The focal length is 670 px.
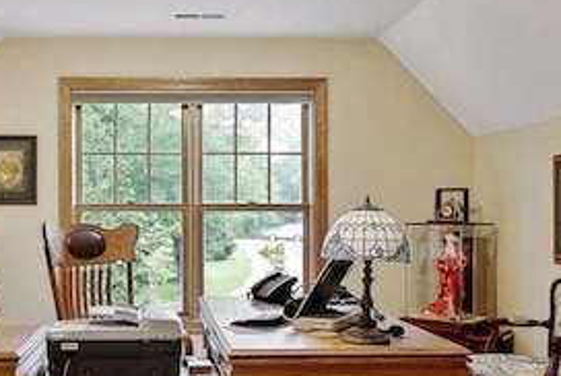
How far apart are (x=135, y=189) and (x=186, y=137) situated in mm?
537

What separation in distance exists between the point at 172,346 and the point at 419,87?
3.30 metres

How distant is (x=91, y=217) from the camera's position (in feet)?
15.7

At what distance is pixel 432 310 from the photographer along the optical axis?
453cm

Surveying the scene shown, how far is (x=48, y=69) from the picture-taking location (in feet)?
15.0

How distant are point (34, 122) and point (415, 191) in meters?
2.77

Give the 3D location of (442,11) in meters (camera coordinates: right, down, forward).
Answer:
(0.90, -1.01, 4.16)

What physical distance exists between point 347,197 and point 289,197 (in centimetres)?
43

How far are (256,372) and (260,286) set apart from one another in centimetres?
102

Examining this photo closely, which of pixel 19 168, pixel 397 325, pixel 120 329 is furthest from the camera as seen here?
pixel 19 168

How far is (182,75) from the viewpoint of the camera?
4.74 m

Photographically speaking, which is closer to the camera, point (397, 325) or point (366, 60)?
point (397, 325)

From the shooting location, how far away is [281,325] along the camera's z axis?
110 inches

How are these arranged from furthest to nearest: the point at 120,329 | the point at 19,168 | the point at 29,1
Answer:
1. the point at 19,168
2. the point at 29,1
3. the point at 120,329

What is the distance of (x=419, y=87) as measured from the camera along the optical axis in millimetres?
5113

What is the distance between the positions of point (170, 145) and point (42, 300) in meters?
1.45

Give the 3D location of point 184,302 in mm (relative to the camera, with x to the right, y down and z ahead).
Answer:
(-725, 855, 4941)

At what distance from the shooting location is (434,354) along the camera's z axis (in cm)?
247

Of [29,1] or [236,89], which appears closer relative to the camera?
[29,1]

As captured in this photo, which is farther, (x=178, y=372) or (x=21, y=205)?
(x=21, y=205)

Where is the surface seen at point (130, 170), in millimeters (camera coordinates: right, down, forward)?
(-1112, -127, 4868)

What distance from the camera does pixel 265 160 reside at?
200 inches

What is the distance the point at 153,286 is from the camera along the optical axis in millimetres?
4892
